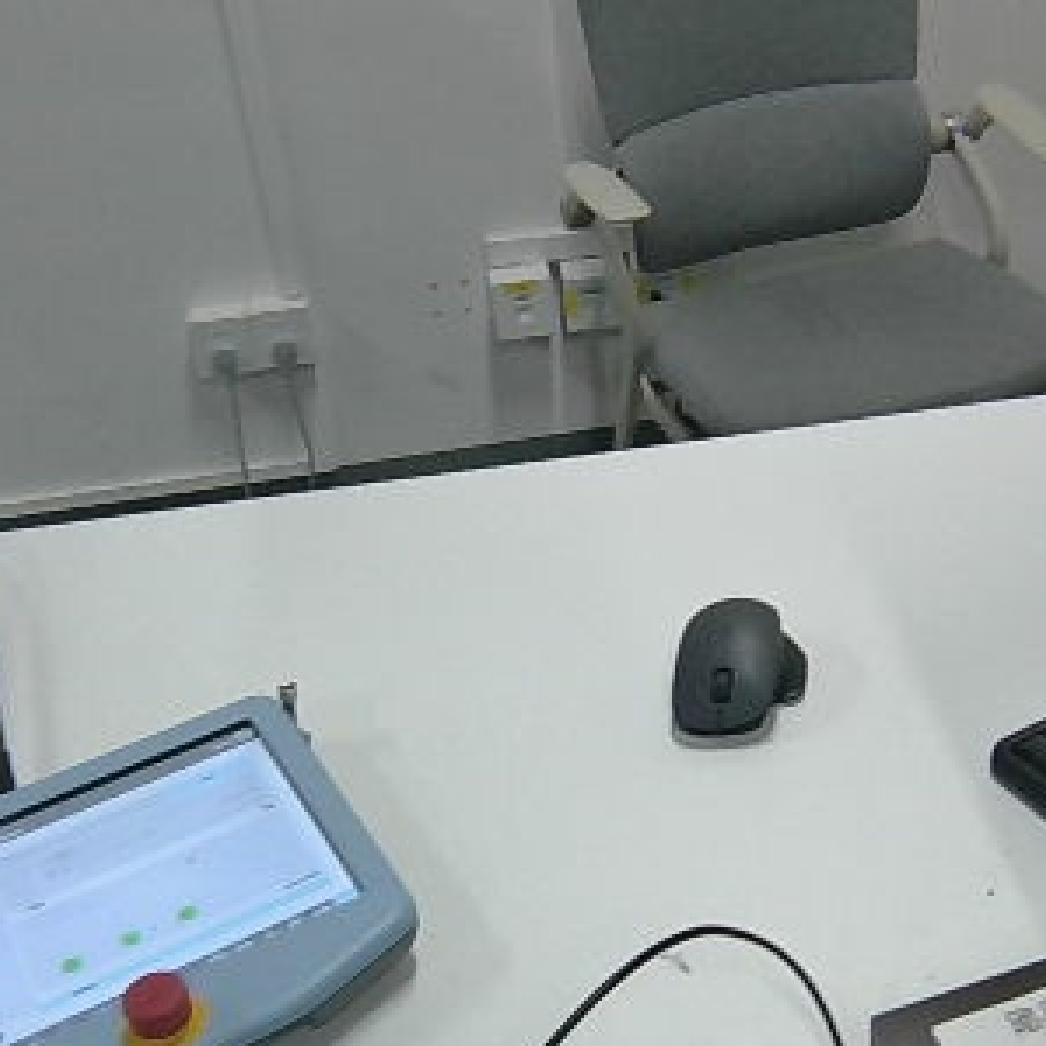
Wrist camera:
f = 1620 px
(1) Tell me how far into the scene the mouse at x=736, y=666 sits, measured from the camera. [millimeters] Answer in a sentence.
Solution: From the viewpoint of this photo, the mouse at x=736, y=666 is 877 millimetres away.
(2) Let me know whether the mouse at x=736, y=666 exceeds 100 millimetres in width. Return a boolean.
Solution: False
